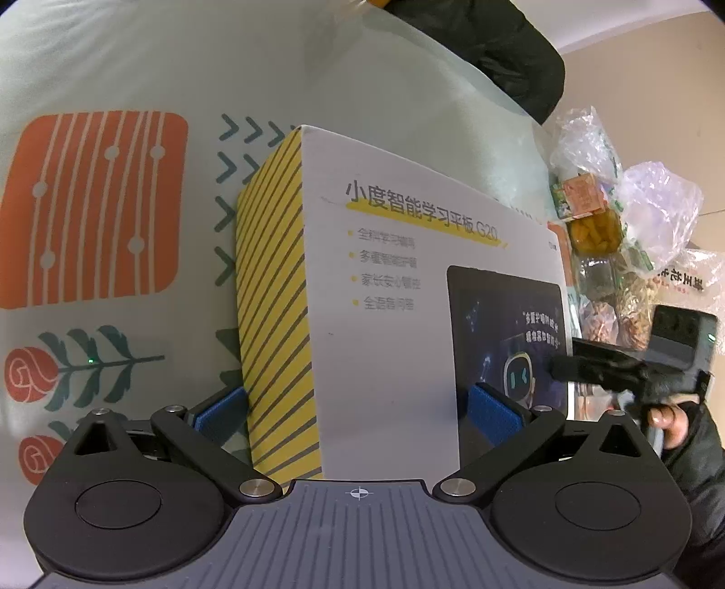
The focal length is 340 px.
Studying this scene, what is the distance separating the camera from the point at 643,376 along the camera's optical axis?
0.18m

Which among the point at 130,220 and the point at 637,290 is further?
the point at 637,290

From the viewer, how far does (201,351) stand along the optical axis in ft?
0.47

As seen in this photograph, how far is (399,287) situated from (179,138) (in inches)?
5.48

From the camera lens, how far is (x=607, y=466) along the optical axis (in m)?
0.06

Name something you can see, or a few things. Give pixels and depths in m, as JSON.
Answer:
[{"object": "white tablet box", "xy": [399, 290], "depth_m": 0.127}, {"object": "patterned tablecloth", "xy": [113, 91], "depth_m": 0.119}, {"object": "dark jacket sleeve", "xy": [512, 45], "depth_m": 0.432}]

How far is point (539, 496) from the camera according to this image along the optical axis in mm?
51

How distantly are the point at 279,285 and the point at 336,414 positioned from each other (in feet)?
0.16

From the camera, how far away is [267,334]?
0.412 feet

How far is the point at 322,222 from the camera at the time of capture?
11.3cm

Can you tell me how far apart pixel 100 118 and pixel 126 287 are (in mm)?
95

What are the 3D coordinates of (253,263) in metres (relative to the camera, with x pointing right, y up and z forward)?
(-0.044, 0.019, 0.136)

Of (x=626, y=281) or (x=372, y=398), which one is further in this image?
(x=626, y=281)

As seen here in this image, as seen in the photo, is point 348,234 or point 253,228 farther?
point 253,228

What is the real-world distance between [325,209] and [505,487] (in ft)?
0.33

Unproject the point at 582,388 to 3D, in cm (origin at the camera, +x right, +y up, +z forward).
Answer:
(34.6, -12.2, 43.3)

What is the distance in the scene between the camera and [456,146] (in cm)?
31.0

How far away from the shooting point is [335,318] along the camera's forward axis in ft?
0.36
